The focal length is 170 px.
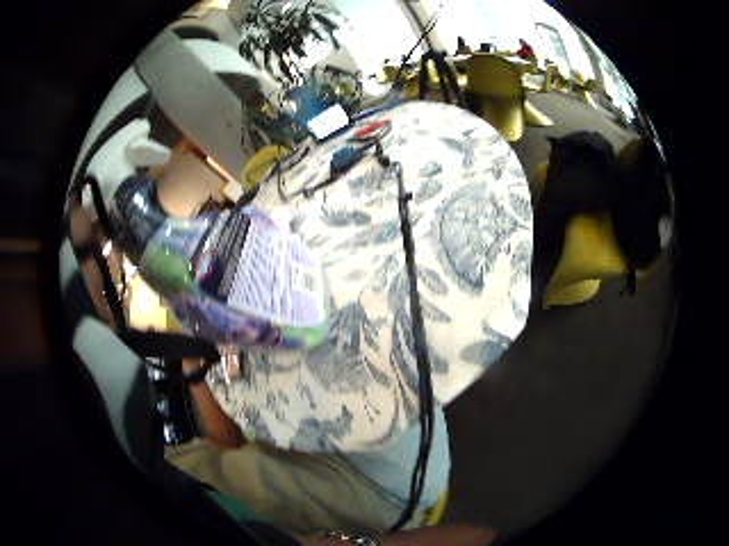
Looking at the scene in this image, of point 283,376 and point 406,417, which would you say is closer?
point 406,417

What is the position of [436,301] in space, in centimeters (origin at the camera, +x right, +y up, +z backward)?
(5.2, -3.0, -12.9)

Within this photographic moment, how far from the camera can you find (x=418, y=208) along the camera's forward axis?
0.583 ft

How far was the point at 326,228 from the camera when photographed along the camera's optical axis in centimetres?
23.0

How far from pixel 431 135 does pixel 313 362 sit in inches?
14.08

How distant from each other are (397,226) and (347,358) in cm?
13.8

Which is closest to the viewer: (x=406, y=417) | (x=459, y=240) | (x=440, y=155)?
(x=406, y=417)

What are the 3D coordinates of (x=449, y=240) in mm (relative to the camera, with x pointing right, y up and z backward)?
(72, 21, -146)

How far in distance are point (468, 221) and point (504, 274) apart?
0.059m

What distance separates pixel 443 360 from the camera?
0.107 meters

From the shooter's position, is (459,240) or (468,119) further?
(468,119)

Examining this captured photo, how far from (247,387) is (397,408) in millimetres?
203

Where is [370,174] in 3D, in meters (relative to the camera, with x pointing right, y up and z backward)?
(0.000, 0.137, -0.244)

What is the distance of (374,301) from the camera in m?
0.151

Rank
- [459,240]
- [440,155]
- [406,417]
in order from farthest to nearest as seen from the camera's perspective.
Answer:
[440,155] > [459,240] > [406,417]

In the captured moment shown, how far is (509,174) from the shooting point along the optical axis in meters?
0.143

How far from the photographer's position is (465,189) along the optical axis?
0.161 metres

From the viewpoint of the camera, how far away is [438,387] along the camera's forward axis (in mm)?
99

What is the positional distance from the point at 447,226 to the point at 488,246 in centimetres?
4.3

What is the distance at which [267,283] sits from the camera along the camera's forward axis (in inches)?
4.31

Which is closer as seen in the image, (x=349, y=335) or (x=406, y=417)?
(x=406, y=417)

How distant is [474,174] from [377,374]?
8.92 inches

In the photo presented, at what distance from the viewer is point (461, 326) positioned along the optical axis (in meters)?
0.113
